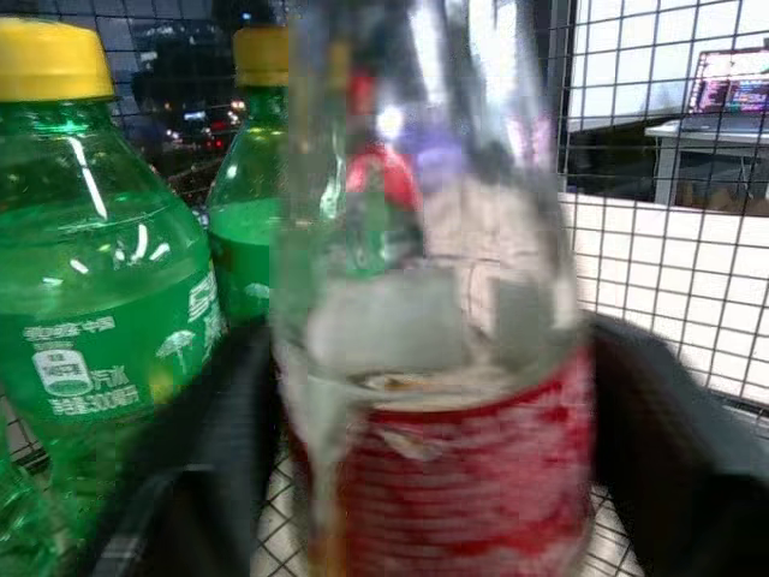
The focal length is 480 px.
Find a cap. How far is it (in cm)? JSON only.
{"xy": [260, 47], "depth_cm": 14.8}
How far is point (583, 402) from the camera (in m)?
0.07
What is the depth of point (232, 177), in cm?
16.1
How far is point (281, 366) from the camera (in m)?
0.07
